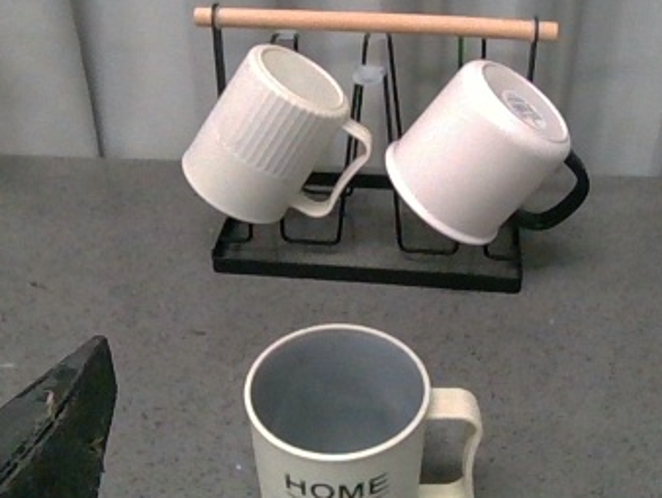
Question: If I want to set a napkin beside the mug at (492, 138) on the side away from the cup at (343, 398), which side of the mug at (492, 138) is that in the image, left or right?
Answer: right

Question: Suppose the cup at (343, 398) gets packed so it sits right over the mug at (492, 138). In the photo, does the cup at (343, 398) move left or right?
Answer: right

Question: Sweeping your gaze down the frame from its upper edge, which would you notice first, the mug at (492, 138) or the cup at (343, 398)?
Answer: the mug

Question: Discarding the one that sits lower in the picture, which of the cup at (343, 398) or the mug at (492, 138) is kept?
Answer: the mug

